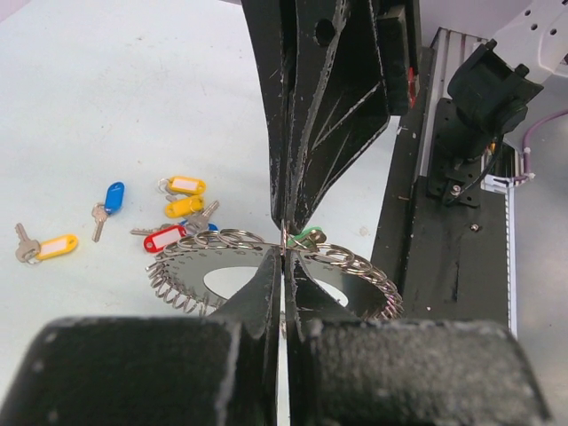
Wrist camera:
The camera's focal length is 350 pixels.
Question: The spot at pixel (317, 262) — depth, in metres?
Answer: Depth: 0.157 metres.

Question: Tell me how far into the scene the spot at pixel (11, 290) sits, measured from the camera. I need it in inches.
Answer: Close to 14.3 inches.

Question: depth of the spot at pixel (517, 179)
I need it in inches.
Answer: 19.2 inches.

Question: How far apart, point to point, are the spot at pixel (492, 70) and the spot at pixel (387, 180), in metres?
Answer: They're about 0.176 metres apart.

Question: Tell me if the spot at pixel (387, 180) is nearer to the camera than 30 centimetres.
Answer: no

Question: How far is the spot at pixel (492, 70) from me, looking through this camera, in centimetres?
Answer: I'd estimate 37.6 centimetres.

